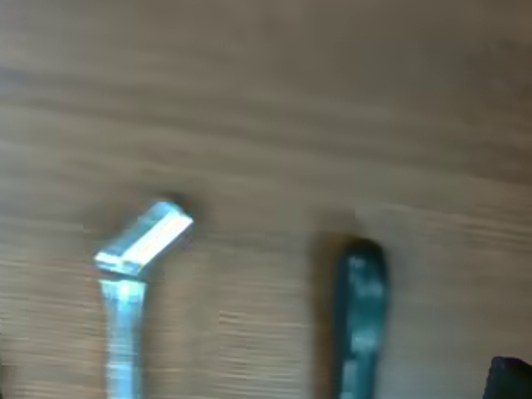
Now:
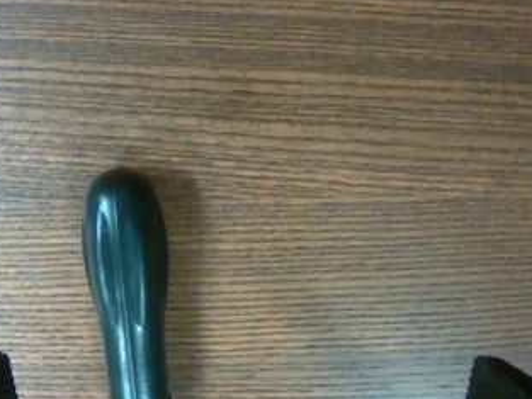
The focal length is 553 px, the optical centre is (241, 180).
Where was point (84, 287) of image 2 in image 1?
[309, 323]
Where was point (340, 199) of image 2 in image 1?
[494, 272]
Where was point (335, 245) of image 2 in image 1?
[487, 305]
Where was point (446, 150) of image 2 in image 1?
out of view
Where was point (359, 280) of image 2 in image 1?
[500, 332]
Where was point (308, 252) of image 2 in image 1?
[468, 308]
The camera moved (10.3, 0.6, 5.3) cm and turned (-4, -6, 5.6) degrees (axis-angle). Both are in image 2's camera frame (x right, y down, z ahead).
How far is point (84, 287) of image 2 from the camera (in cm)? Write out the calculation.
Match in image 1: (309, 323)
Lens distortion: small
With the camera's turn undone = (309, 323) rotated by (4, 6, -5.6) degrees = (379, 275)
Shift in x = 379 − 84 = 295 px
Pixels from centre = 379 − 241 = 138 px
Depth = (focal length × move right − pixels from centre × move ahead) ÷ shift = (553 × 10.3 − 138 × 5.3) ÷ 295 = (5695.9 − 731.4) ÷ 295 = 4964.5 ÷ 295 = 16.8 cm
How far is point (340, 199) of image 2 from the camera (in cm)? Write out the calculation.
Match in image 1: (494, 272)
Lens distortion: small
With the camera's turn undone = (494, 272) rotated by (4, 6, -5.6) degrees = (572, 208)
Shift in x = 572 − 340 = 232 px
Pixels from centre = 572 − 241 = 331 px
Depth = (focal length × move right − pixels from centre × move ahead) ÷ shift = (553 × 10.3 − 331 × 5.3) ÷ 232 = (5695.9 − 1754.3) ÷ 232 = 3941.6 ÷ 232 = 17.0 cm
